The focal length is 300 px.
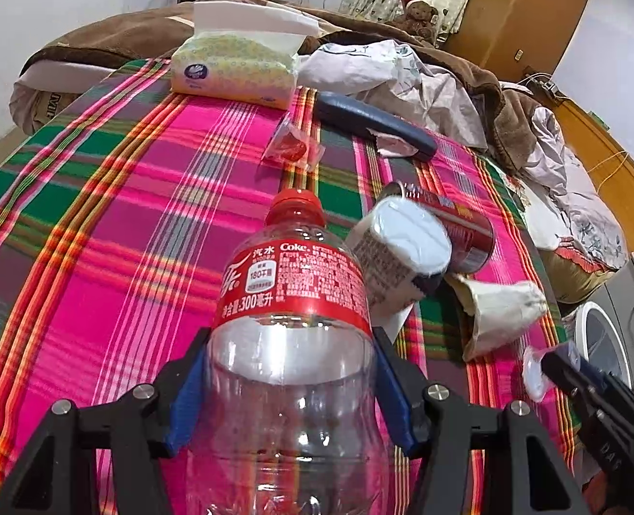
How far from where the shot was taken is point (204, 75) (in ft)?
0.80

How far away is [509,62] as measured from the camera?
4.393 feet

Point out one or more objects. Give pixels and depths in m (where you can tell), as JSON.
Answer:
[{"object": "clear ribbed Coke bottle", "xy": [294, 358]}, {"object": "tissue pack", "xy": [235, 69], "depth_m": 0.247}, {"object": "plaid bed cover", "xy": [99, 237], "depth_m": 0.143}]

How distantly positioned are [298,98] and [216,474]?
0.36 metres

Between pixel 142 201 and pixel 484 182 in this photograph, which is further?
pixel 484 182

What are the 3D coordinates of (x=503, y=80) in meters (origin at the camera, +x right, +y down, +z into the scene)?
(1.269, -1.157, 1.437)

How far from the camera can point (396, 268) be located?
0.439 ft

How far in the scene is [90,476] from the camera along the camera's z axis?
47 millimetres

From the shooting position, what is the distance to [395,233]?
0.448ft

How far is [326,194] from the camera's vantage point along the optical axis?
230 millimetres

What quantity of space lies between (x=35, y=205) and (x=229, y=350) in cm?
18.5

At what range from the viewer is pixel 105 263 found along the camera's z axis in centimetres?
13.7

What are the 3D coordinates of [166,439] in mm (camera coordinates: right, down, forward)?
(-37, 46, 58)

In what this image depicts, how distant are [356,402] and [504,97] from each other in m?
1.04

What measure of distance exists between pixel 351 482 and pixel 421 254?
4.00 inches

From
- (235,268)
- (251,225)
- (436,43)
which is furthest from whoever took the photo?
(436,43)

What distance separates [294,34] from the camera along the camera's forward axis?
9.71 inches

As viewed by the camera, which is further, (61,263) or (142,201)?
(142,201)
